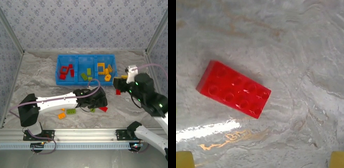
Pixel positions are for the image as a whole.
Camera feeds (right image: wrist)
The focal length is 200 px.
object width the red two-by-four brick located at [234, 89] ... 3.1 cm
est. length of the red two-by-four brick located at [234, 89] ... 6.5 cm
